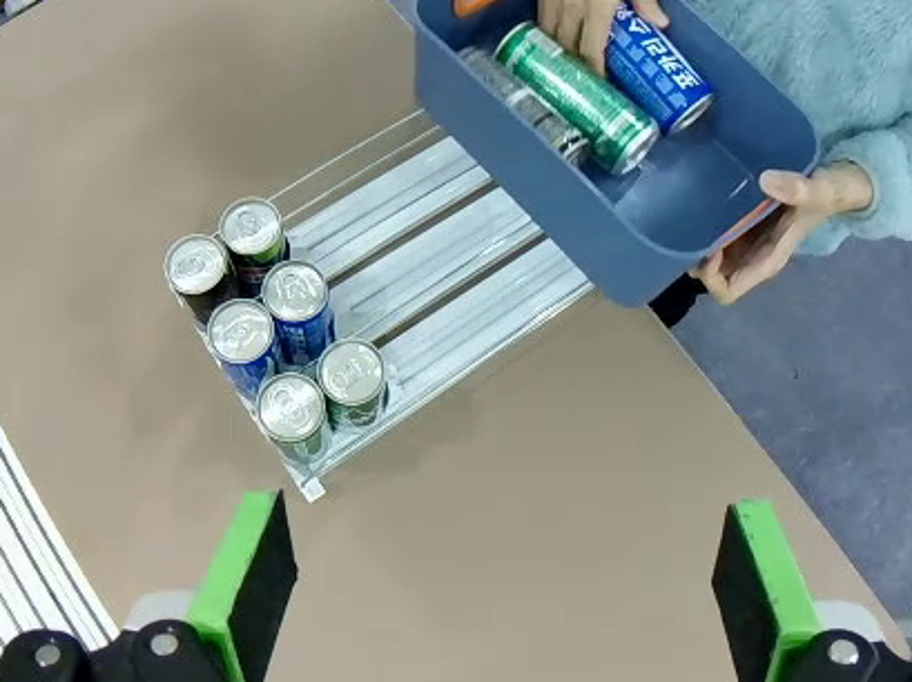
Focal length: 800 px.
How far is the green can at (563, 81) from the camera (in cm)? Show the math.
Actual span: about 14.1 cm
Opposite edges: (513, 31), (643, 160)
Span in the image = sqrt((643 - 513)^2 + (160 - 31)^2) = 183 px
Depth = focal length * actual span / span in the image = 800 * 14.1 / 183 = 61.6 cm
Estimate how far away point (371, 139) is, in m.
0.823
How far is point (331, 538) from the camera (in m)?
0.682
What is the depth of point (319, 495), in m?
0.692
